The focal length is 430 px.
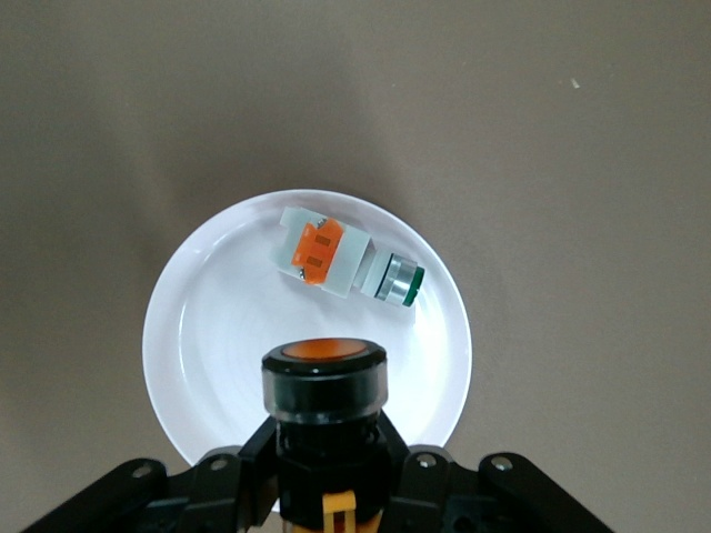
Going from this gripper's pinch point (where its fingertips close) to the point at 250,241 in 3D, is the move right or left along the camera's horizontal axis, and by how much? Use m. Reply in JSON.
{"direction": "left", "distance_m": 0.052}

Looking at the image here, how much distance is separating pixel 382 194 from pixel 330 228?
0.150ft

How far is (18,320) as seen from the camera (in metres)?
0.26

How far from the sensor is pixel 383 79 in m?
0.25

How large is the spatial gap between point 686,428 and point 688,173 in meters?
0.15

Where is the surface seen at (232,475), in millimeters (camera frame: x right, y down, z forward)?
(-32, 54, 110)

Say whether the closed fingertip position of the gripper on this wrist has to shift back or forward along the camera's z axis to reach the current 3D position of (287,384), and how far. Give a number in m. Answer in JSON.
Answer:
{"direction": "back", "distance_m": 0.048}

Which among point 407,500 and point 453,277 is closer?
point 407,500

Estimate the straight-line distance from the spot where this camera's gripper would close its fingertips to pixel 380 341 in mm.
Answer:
95

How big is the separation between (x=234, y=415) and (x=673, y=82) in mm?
321

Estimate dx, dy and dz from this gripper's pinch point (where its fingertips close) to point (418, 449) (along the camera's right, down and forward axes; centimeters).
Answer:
(2.8, -0.8, -4.0)

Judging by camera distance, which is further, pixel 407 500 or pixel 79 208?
pixel 79 208

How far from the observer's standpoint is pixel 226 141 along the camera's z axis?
0.825 ft

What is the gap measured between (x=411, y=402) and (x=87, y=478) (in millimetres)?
208

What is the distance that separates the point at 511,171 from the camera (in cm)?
24.7

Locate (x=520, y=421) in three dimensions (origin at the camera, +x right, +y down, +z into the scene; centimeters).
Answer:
(9.7, 9.2, 25.6)

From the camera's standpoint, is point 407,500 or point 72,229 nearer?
point 407,500

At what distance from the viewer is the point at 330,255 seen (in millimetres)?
224

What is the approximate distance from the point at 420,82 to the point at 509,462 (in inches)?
8.16

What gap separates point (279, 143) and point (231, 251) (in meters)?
0.07

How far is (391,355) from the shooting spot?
25.5 cm

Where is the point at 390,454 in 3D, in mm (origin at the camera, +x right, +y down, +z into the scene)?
(9, 54, 123)

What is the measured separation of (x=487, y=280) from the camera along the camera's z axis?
0.826ft

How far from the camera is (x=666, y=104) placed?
0.24 m

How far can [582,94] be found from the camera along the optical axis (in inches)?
9.59
